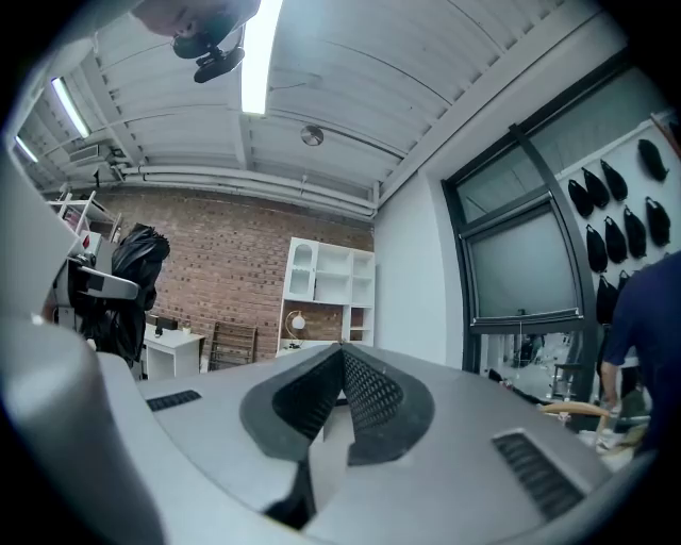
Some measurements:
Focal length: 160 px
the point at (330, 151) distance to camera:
69 in
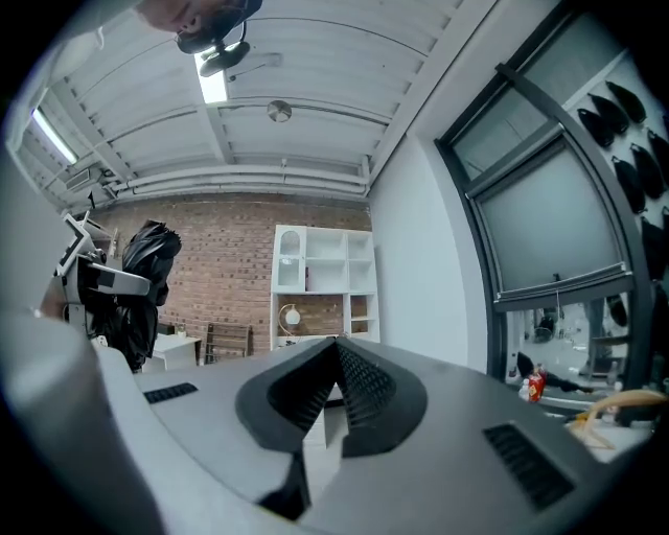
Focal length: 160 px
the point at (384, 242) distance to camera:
71 in
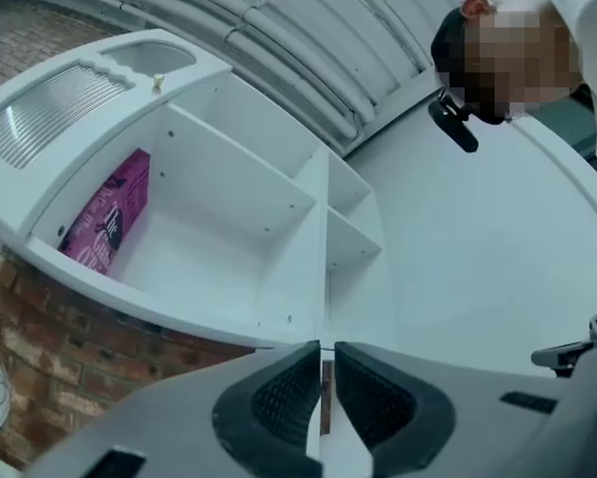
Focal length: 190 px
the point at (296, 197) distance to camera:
18 in
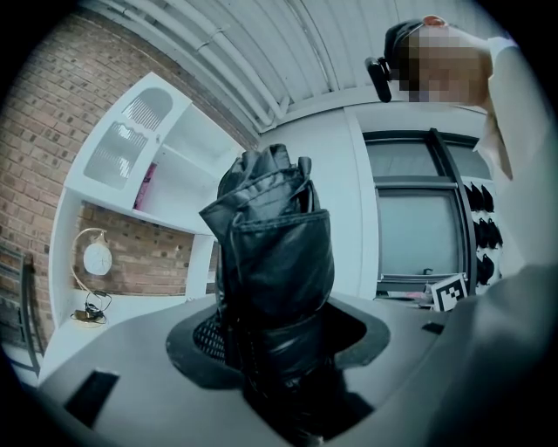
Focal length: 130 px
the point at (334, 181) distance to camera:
37 in
